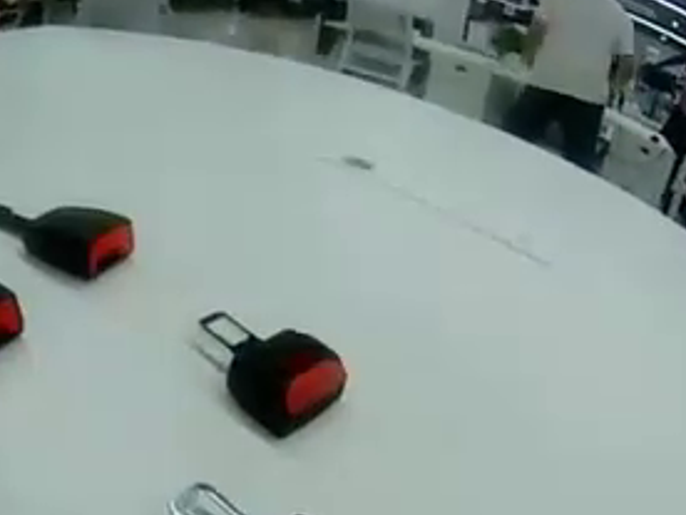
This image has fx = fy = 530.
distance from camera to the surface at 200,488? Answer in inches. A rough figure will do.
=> I'd say 9 in.
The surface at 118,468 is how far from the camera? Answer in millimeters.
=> Roughly 217 mm from the viewpoint.
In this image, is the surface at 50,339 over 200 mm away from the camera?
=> yep
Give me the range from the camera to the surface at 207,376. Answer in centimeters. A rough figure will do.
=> It's roughly 29 cm from the lens.
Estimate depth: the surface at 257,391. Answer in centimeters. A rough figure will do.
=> 26 cm from the camera.
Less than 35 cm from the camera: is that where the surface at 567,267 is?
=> nope
